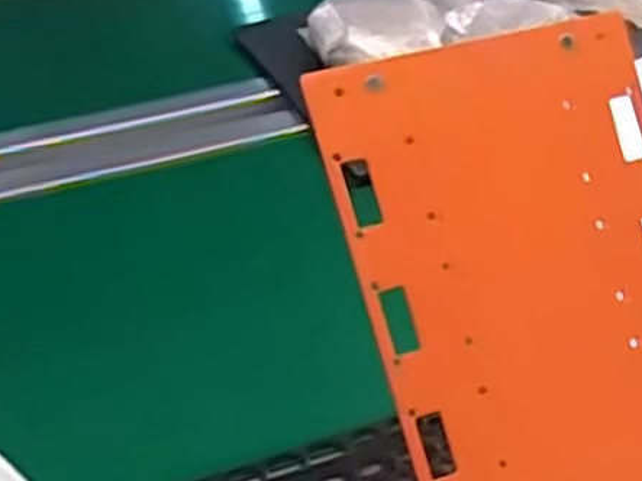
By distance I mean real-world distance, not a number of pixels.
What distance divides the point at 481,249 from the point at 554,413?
0.09 metres

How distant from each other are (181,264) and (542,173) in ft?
2.25

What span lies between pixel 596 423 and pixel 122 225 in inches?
28.15

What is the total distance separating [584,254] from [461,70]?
104 mm

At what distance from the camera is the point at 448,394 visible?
1.511 feet

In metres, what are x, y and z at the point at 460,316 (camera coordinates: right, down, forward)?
(0.064, 0.035, 0.465)

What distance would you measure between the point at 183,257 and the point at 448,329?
0.68 m

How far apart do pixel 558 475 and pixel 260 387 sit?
73.1cm

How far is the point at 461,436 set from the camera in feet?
1.51

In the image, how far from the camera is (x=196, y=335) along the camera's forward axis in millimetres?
1151

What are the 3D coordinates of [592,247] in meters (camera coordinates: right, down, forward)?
(0.130, 0.002, 0.479)

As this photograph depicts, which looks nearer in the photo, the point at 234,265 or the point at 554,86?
the point at 554,86

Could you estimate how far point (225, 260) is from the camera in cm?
112.1

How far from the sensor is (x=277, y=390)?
116.9 cm

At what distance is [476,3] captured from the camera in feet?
3.30

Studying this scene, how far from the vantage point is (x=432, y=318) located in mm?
465

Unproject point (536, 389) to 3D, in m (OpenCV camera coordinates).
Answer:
(0.100, 0.069, 0.465)

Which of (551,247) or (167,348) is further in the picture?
(167,348)

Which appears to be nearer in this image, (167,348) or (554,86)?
(554,86)

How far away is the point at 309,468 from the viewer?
1.847 feet

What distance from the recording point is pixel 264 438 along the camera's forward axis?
46.54 inches
